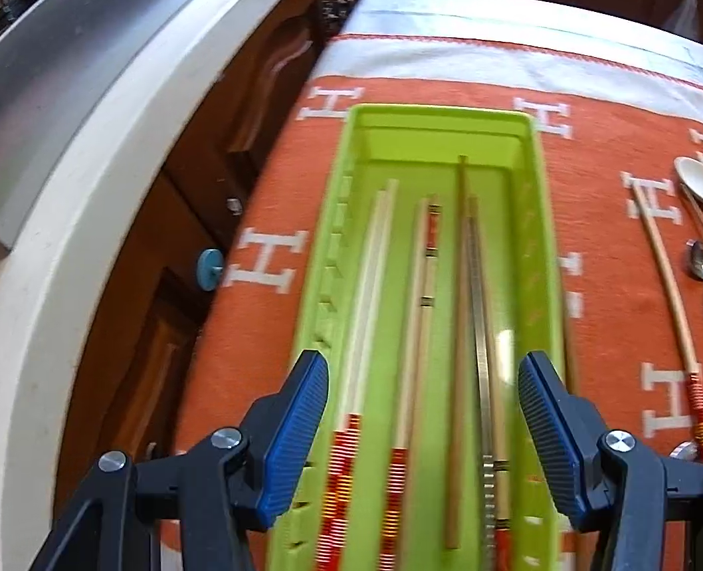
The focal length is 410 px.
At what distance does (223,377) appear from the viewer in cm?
22.9

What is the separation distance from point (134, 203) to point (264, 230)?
90 mm

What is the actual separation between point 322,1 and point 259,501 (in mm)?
583

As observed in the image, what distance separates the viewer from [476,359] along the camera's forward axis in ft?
0.690

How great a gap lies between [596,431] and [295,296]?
19.3 cm

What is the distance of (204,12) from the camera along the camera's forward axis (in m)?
0.257

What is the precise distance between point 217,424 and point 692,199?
0.361 m

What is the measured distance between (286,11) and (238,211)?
0.756 ft

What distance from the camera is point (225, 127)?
0.334m

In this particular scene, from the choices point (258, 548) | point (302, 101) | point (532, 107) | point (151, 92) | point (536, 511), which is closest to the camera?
point (536, 511)

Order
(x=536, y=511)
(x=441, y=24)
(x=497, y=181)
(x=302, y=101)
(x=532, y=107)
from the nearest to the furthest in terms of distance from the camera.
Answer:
(x=536, y=511) → (x=497, y=181) → (x=532, y=107) → (x=302, y=101) → (x=441, y=24)

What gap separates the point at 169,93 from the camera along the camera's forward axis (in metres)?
0.222

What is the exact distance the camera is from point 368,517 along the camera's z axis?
0.604ft

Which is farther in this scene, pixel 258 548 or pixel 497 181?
pixel 497 181

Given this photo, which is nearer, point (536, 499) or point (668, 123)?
point (536, 499)

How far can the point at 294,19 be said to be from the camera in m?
0.409

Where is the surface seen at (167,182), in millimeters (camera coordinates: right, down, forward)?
(-137, -72, 273)

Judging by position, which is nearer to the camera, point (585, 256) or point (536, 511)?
point (536, 511)

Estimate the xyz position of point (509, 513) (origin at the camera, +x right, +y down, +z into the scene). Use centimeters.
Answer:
(7.4, 11.6, 17.1)

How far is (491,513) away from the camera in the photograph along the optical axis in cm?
17.4

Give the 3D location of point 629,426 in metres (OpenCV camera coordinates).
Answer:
(0.150, 0.082, 0.179)

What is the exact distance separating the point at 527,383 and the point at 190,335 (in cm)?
30.0

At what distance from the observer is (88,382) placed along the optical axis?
8.30 inches
